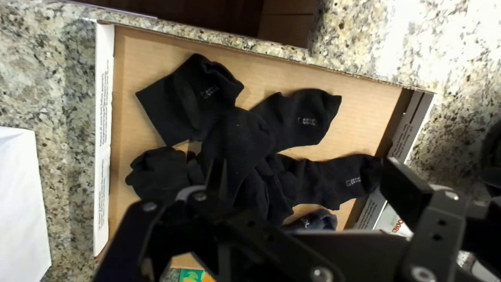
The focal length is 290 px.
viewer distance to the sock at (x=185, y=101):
36.0 cm
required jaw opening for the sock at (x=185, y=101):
8.2 cm
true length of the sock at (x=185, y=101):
11.9 cm
